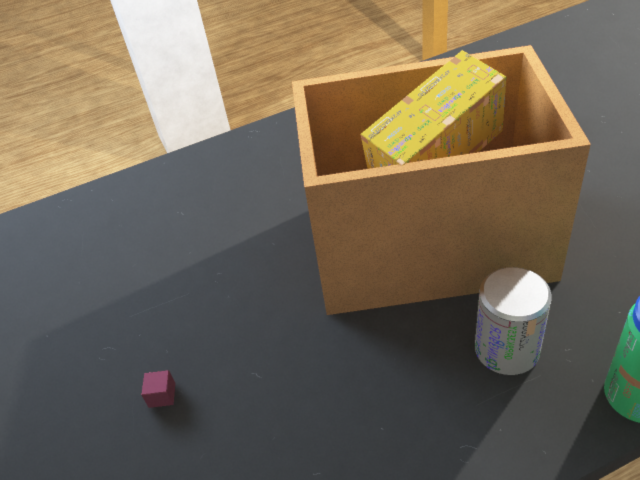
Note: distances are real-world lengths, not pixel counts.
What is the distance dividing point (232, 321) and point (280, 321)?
2.48 inches

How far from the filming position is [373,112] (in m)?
0.877

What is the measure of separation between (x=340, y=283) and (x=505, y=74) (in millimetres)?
335

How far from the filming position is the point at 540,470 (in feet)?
2.292

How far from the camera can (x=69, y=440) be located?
78.5cm

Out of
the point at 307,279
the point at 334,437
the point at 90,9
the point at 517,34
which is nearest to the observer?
the point at 334,437

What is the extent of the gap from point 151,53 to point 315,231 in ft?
5.496

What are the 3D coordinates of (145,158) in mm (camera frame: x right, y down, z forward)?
(-669, -313, 2608)

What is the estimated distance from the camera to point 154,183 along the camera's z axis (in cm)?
108.9

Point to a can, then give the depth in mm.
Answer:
[511,320], 702 mm

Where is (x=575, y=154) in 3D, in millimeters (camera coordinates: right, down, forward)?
(268, -90, 713)

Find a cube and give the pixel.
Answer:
(158, 389)

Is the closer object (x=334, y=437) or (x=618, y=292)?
(x=334, y=437)

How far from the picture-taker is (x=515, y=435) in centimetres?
72.8

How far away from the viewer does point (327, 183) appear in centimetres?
70.9

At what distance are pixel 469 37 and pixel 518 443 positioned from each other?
8.236ft

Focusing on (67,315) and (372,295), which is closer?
(372,295)

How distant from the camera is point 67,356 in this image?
0.869 metres

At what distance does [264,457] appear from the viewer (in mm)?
743
